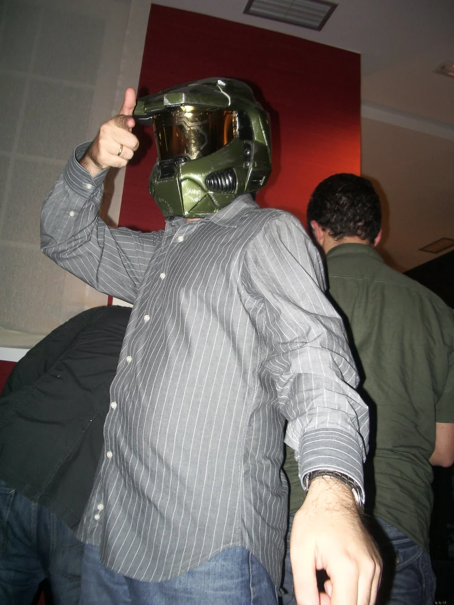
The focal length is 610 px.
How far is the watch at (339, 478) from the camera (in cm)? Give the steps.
Edge pixels: (303, 477), (363, 494)
True size: about 7.0 cm
Apparent size = sqrt((363 - 303)^2 + (494 - 477)^2) = 62 px
Depth = focal length * true size / apparent size = 610 * 7.0 / 62 = 68.9 cm
